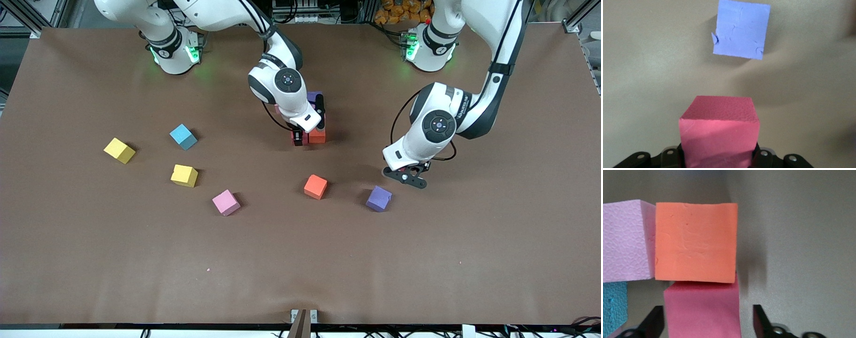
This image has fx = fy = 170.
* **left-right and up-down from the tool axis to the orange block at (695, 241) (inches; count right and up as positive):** (-0.3, 2.7)
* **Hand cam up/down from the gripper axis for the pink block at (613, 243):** up
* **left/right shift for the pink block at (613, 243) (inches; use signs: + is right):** -2.7
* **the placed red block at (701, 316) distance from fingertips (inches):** 1.7
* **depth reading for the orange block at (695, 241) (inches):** 4.8
